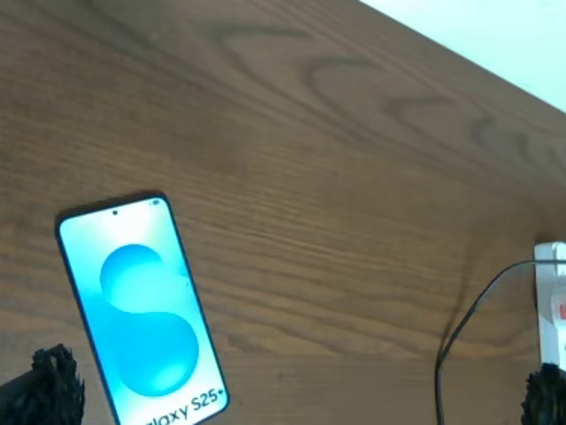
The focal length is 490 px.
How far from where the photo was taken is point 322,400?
15.48 inches

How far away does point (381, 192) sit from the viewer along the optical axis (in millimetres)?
468

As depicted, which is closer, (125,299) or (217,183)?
(125,299)

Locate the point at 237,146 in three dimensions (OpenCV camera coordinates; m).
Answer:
(-0.036, -0.052, 0.392)

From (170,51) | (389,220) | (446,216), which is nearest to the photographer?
(170,51)

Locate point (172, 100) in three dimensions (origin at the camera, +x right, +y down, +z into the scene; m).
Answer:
(-0.082, -0.083, 0.370)

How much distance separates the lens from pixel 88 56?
1.122ft

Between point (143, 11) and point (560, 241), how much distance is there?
0.522 meters

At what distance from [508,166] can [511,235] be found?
0.285 feet

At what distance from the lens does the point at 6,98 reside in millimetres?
311

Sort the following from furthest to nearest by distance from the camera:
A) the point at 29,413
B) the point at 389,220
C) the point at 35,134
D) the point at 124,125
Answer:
the point at 389,220
the point at 124,125
the point at 35,134
the point at 29,413

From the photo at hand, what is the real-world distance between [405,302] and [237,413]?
0.194m

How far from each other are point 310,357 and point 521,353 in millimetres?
293

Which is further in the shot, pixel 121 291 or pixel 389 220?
pixel 389 220

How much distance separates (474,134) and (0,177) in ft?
1.575

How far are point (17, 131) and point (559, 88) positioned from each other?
62.8 centimetres

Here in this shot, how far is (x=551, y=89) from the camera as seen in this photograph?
2.081 ft

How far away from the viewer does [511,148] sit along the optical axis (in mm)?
601

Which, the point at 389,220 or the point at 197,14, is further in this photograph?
the point at 389,220

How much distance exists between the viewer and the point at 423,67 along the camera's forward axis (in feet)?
1.753

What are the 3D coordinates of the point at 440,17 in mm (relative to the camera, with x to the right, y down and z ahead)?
(168, -207, 515)

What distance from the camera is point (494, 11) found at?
19.62 inches

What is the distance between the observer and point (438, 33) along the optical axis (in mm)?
541
